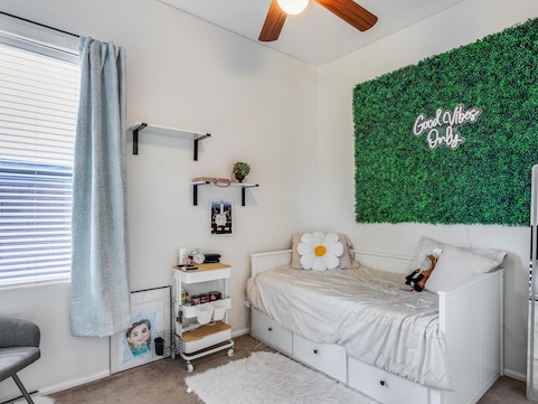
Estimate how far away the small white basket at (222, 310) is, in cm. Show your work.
Edge pixels: (220, 299), (220, 320)
Physical size ≈ 16.9 cm
Size in pixels = 320 - 299 = 21 px
Focal length ≈ 330 px
Distance = focal length · physical size / size in pixels = 330 · 16.9 / 21 = 265.6 cm
